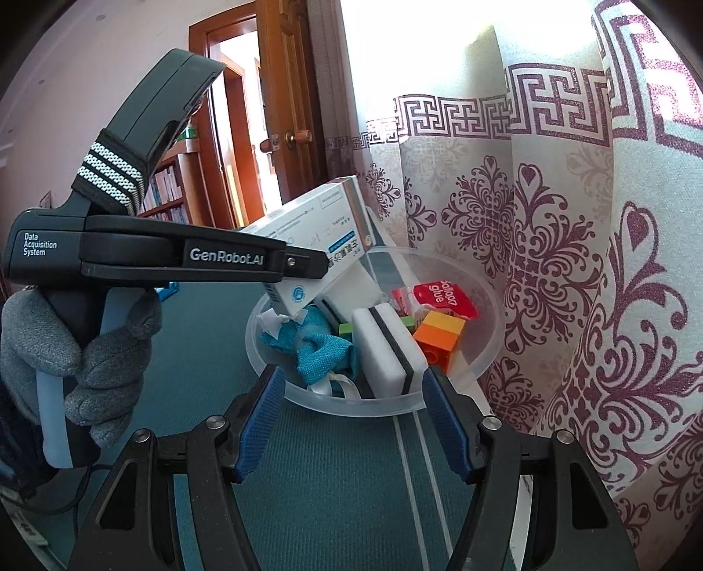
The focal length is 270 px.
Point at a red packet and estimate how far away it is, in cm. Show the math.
Position in the image: (418, 300)
Endpoints: (395, 302), (470, 300)
Apparent span = √((470 - 395)² + (302 - 300)²) = 75 px
Physical span ≈ 7.1 cm
Distance = focal length × physical span / apparent span = 270 × 7.1 / 75 = 25.6 cm
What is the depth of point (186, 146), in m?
1.15
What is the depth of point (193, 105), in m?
0.07
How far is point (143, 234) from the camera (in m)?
0.06
